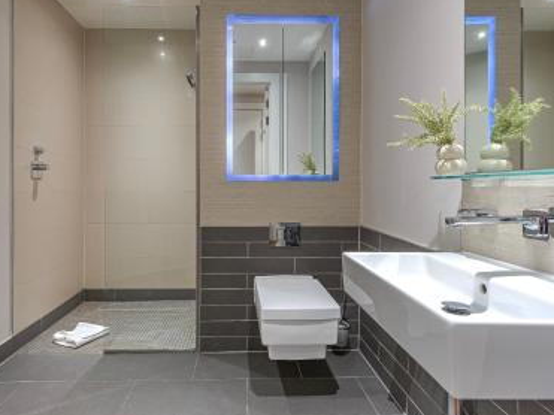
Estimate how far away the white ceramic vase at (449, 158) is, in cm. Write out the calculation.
Endpoints: (452, 143), (452, 175)
Real size ≈ 10.7 cm
Size in pixels = 175 - 143 = 32 px
Focal length ≈ 450 px
Depth = focal length × real size / size in pixels = 450 × 10.7 / 32 = 150.5 cm
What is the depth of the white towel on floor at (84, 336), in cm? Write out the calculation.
Endpoints: (56, 344), (102, 324)
Real size ≈ 31.2 cm
Size in pixels = √((102 - 56)² + (344 - 324)²) = 50 px
Depth = focal length × real size / size in pixels = 450 × 31.2 / 50 = 280.8 cm
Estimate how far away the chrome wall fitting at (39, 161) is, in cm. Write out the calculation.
Endpoints: (38, 146), (38, 181)
Real size ≈ 22.2 cm
Size in pixels = 181 - 146 = 35 px
Depth = focal length × real size / size in pixels = 450 × 22.2 / 35 = 285.4 cm
